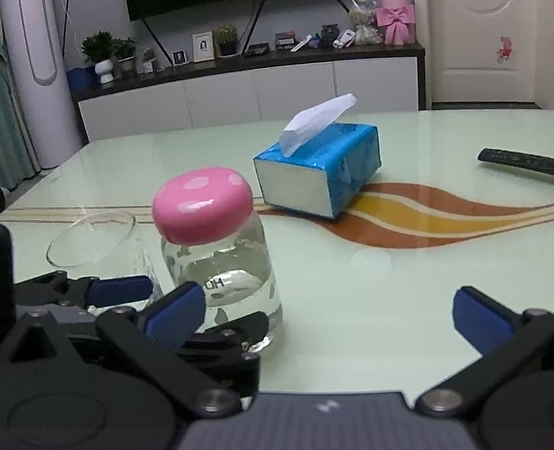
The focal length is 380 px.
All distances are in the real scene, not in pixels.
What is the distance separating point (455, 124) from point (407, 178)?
217 mm

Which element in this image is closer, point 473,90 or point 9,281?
point 9,281

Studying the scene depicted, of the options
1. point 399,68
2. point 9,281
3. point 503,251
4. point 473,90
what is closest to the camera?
point 9,281

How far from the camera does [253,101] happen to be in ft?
6.050

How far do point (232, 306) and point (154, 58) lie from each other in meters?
2.272

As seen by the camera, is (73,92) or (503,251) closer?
(503,251)

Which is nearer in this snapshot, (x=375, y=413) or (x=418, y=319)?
(x=375, y=413)

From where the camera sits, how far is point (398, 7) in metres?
1.584

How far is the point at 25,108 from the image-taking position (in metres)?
2.019

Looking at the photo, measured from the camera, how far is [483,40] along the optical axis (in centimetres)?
186.6

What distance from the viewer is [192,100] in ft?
6.268

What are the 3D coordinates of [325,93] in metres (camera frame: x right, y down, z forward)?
(0.222, -0.620, 1.737)

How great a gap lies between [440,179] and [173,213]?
35.8cm

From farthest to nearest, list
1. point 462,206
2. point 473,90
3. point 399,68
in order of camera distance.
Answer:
1. point 473,90
2. point 399,68
3. point 462,206

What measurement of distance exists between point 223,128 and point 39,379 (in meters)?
0.728

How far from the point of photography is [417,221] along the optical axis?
1.278 feet

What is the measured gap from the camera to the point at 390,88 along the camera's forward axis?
1653 millimetres

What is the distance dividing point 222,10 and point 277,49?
411 millimetres

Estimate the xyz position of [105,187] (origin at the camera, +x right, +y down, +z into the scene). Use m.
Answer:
(-0.291, -0.058, 0.606)

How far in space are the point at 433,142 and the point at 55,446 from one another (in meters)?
0.594

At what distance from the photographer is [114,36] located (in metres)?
2.093

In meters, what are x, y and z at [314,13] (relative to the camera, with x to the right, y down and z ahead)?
(0.174, -1.126, 1.844)

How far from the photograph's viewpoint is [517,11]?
1721 millimetres
